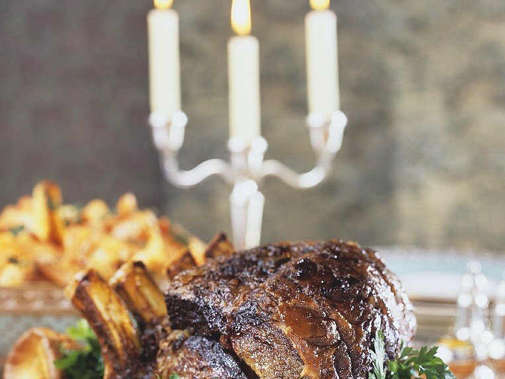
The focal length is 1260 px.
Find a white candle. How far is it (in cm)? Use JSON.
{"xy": [322, 46], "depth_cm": 111.4}
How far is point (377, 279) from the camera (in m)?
0.632
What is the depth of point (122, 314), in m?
0.682
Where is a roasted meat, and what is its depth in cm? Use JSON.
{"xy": [271, 338], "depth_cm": 59.4}
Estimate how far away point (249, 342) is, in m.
0.599
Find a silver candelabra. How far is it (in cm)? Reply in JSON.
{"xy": [247, 166], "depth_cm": 115.2}
